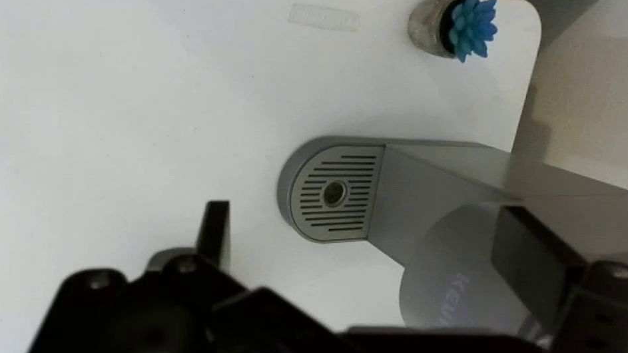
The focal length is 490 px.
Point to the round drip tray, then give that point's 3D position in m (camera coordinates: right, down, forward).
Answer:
[333, 194], at (0.019, 0.018, 0.493)

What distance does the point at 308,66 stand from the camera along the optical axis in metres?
0.46

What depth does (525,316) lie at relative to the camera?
10.30 inches

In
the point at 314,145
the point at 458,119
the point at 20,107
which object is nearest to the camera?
the point at 20,107

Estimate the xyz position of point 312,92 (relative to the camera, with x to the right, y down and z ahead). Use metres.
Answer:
(-0.002, -0.082, 0.474)

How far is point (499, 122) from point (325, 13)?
0.28m

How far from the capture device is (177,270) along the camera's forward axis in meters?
0.11

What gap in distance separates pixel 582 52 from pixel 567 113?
9.6 cm

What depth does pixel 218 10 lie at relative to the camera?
40.7cm

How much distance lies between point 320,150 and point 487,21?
193 millimetres

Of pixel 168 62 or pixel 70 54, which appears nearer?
pixel 70 54

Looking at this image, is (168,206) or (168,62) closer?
(168,62)

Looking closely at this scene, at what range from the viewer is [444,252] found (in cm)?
31.1

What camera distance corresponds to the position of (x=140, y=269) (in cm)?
44.5

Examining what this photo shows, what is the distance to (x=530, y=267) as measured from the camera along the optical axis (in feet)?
0.48

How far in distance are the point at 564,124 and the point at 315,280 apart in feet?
1.72

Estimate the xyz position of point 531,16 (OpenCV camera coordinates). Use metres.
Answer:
(0.253, -0.188, 0.589)

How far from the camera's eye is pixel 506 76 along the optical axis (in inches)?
23.48
